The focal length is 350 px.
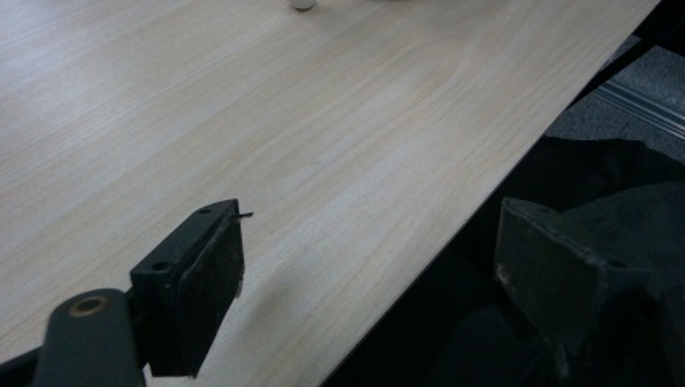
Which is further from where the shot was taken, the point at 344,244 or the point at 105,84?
the point at 105,84

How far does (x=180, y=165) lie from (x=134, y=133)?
0.095ft

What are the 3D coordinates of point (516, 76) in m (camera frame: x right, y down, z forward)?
(0.085, -0.056, 0.168)

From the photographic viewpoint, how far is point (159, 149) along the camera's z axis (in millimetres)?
143

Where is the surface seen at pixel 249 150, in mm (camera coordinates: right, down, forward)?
(-37, -17, 143)

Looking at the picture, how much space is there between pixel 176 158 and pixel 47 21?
0.13 meters

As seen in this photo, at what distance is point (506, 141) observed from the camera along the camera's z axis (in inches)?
5.80

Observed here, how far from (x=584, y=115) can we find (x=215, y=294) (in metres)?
1.09

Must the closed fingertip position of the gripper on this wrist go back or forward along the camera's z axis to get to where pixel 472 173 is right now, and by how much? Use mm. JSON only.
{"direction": "forward", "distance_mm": 26}

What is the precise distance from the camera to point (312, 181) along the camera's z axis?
0.446 ft

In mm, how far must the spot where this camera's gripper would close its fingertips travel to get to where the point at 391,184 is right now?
27

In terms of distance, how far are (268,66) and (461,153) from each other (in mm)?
100

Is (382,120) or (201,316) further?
(382,120)

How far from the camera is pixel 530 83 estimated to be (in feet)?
0.54

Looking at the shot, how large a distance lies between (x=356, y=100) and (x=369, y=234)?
6.7 cm

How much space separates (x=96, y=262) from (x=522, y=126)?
173 mm

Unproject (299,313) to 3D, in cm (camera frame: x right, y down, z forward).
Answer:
(-1.3, 3.8, 10.9)

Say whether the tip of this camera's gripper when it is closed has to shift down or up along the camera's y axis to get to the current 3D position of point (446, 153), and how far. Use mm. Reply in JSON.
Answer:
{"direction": "up", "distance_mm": 23}

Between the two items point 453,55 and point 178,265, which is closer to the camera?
point 178,265

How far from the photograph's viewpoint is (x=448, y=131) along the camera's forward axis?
0.491 ft

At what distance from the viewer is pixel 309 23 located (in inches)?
7.40

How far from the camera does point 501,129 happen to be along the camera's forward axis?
5.93 inches

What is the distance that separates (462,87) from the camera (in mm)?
164

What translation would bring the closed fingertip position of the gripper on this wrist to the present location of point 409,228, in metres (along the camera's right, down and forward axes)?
(0.014, 0.006, 0.013)

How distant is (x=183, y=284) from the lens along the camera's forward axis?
2.48 inches

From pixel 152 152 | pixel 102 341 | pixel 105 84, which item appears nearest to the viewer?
pixel 102 341

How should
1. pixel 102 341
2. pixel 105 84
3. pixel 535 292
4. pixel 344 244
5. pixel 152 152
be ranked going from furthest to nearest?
pixel 105 84 → pixel 152 152 → pixel 344 244 → pixel 535 292 → pixel 102 341
